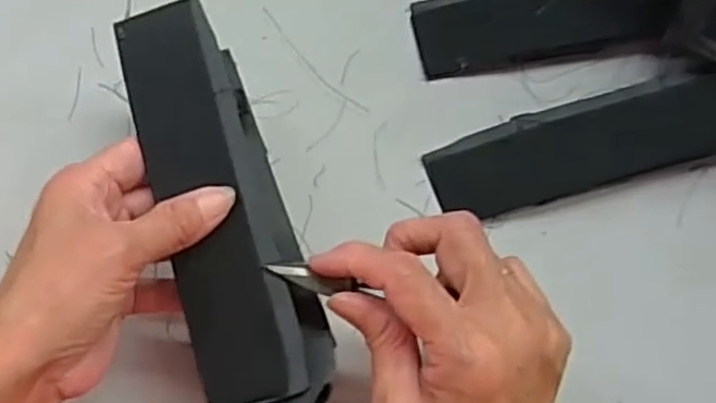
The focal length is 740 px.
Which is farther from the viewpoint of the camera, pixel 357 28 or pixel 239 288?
pixel 357 28

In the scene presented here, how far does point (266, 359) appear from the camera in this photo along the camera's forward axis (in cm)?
30.5

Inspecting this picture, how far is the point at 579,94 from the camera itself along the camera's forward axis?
0.433m

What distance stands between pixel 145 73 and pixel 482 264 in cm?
16.9

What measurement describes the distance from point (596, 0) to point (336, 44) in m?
0.141

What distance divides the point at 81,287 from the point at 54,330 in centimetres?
1.8

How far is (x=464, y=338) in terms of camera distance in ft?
0.905

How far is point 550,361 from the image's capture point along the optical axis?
30.2cm

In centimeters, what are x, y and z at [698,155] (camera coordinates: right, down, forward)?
(17.7, -2.4, 43.7)

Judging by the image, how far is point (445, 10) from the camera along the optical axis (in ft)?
1.409

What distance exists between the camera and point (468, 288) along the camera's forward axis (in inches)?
11.66

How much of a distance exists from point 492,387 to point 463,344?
0.058 feet

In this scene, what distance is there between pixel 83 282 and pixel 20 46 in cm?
19.5

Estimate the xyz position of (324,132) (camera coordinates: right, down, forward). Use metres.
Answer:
(-0.021, -0.038, 0.412)

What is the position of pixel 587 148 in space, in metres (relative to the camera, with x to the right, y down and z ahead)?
(0.117, -0.027, 0.422)

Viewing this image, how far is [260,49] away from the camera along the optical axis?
416 mm

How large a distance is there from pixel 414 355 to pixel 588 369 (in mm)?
153

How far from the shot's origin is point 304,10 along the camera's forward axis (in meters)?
0.426

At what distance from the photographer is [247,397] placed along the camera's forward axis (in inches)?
11.88
